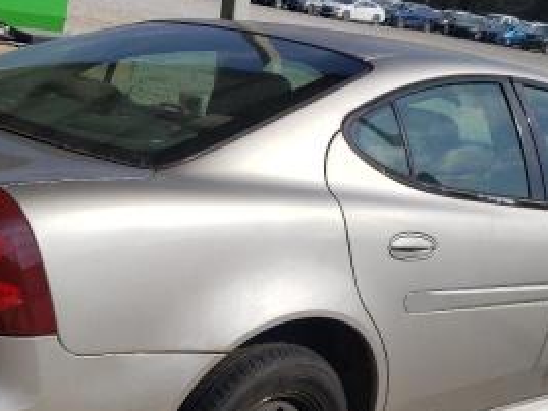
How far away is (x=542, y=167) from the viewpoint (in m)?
3.80

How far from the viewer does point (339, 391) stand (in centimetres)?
299

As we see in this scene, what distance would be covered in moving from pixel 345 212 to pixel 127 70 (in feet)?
3.12

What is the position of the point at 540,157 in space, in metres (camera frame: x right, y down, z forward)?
(0.94, -0.16, 3.81)

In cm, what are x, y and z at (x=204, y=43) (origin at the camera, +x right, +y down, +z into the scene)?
(-24, -54, 358)

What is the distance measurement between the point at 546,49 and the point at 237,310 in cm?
5694

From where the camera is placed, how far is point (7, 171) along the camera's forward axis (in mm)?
2483

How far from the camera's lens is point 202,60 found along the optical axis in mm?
3452

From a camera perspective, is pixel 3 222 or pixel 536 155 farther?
pixel 536 155

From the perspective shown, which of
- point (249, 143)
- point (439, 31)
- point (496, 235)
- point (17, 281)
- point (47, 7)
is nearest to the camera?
point (17, 281)

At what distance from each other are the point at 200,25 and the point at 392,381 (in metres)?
1.50

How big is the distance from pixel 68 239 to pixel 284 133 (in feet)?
2.69

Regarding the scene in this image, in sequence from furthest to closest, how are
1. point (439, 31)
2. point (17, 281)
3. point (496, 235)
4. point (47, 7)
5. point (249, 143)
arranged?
point (439, 31), point (47, 7), point (496, 235), point (249, 143), point (17, 281)

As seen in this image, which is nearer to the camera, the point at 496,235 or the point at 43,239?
the point at 43,239

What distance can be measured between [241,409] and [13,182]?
0.83m

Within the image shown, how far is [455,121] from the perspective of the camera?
354cm

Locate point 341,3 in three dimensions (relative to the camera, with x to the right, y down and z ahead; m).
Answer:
(3.32, -10.07, 54.01)

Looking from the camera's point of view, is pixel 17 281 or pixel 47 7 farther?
pixel 47 7

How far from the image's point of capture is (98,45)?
3.70m

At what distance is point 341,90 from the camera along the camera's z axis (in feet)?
10.3

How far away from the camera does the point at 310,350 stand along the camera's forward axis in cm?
293

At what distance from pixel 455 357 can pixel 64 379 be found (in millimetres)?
1486

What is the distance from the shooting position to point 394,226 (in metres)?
3.07
